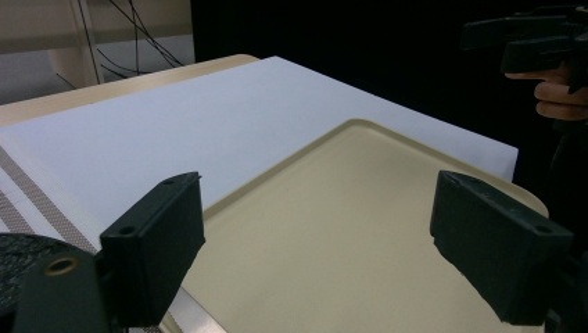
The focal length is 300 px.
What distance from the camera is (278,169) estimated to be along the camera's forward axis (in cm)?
34.8

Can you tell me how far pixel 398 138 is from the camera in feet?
1.480

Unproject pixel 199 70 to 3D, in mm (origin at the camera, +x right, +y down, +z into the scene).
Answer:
(-197, -200, 622)

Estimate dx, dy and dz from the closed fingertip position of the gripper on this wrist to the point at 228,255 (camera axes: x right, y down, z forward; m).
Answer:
(-0.065, 0.067, 0.137)

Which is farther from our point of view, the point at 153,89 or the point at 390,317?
the point at 153,89

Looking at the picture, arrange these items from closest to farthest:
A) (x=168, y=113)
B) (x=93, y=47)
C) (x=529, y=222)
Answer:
(x=529, y=222), (x=168, y=113), (x=93, y=47)

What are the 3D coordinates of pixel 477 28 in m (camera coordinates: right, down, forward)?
(0.182, -0.137, 0.295)

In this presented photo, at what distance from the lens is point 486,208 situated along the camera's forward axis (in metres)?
0.076

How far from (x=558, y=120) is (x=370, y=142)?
208 millimetres

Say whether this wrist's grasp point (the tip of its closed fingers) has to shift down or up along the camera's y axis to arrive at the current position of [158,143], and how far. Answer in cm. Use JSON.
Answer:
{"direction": "up", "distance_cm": 3.6}

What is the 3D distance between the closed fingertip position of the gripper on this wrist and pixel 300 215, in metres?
0.191

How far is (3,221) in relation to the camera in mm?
247

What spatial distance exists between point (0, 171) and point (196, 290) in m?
0.238

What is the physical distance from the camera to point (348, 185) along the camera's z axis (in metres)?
0.352

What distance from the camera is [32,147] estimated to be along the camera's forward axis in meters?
0.324

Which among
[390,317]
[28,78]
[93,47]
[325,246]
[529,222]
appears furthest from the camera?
[28,78]

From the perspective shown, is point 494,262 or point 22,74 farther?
point 22,74

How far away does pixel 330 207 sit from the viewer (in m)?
0.317

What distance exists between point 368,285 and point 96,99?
1.527 feet

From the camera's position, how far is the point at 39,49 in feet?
4.386

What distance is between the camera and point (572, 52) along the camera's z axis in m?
0.227

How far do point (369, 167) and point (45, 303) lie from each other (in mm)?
366

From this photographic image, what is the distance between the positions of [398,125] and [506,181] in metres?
0.177

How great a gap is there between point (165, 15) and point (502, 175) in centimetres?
184.3

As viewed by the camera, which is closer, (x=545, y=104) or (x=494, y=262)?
(x=494, y=262)

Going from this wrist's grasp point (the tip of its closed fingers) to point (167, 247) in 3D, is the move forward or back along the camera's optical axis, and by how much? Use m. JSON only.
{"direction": "back", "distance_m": 0.039}

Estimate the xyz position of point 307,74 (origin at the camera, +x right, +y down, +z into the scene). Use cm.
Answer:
(2.8, -20.0, 64.9)
